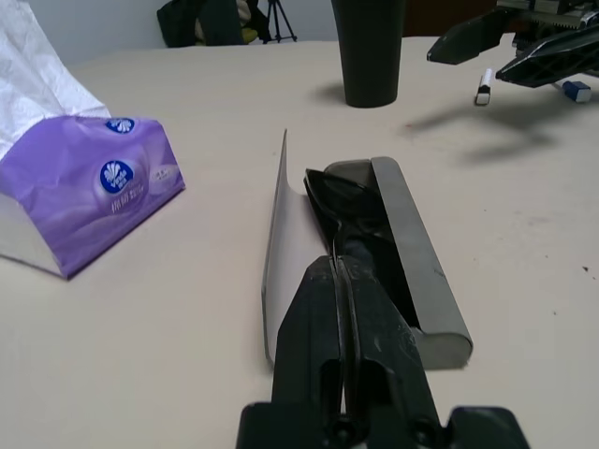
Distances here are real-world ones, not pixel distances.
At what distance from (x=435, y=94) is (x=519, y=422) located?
36.9 cm

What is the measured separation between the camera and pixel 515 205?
23.5 cm

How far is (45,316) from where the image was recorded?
212 mm

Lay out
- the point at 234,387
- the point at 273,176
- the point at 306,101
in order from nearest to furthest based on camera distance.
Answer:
the point at 234,387
the point at 273,176
the point at 306,101

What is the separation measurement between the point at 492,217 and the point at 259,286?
150 millimetres

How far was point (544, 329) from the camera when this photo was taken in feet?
0.527

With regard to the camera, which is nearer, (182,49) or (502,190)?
(502,190)

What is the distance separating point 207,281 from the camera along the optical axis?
0.219 m

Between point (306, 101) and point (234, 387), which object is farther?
point (306, 101)

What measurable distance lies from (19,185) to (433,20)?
6.072 feet

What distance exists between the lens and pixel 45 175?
0.221 meters

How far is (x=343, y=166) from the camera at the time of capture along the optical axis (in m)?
0.257

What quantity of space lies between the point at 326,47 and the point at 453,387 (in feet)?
2.272

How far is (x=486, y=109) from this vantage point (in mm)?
362

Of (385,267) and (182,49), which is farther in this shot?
(182,49)

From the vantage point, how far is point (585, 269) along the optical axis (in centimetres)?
18.4

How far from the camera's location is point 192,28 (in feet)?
5.394

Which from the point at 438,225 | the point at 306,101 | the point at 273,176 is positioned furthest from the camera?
the point at 306,101

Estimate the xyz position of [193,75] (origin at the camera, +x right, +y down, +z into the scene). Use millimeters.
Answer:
(-192, -274, 664)

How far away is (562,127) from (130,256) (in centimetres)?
35.9

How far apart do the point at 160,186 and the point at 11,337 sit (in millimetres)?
137

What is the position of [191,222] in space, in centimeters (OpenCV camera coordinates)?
(-8.0, -0.3, 27.3)

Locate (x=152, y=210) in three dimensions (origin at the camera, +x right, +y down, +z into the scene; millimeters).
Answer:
(-115, -12, 286)
